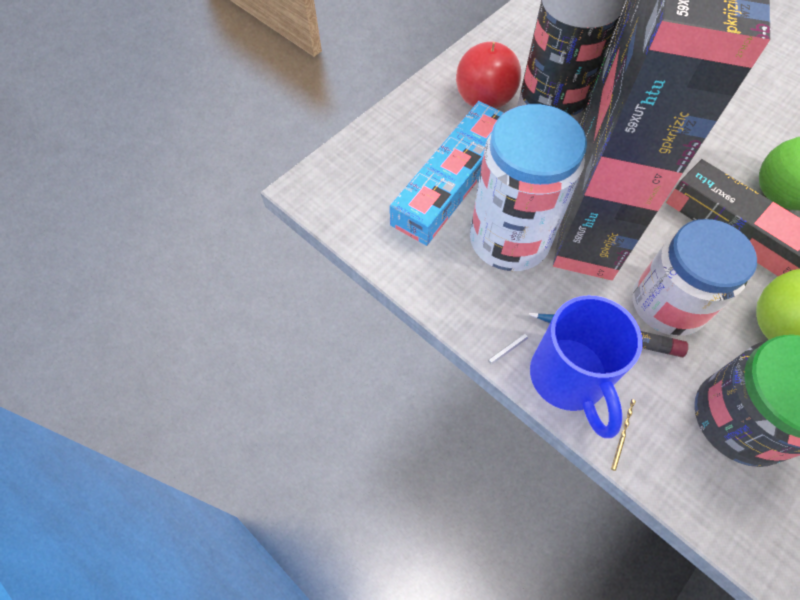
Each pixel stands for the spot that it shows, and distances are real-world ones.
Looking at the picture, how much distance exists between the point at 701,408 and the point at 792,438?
7.8 centimetres

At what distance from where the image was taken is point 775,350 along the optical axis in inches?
16.73

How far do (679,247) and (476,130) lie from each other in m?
0.25

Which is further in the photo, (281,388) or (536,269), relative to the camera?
(281,388)

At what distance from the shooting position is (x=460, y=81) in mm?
639

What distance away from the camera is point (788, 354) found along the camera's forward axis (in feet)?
1.39

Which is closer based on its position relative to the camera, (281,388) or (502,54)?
(502,54)

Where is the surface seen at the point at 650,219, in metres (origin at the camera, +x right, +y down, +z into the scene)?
(0.210, -0.067, 0.472)

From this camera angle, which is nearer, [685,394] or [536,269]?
[685,394]

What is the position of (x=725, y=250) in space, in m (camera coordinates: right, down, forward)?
(0.269, -0.041, 0.465)

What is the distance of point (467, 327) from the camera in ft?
1.77

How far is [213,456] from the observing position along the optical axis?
136.5 centimetres

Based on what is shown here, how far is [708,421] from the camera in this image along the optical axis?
1.553ft

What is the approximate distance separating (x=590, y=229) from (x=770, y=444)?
0.718 ft

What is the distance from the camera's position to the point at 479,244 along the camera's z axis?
556mm

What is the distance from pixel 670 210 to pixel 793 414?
0.27 metres

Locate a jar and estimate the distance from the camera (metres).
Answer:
[526, 185], 0.453 metres

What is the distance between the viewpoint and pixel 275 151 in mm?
1817
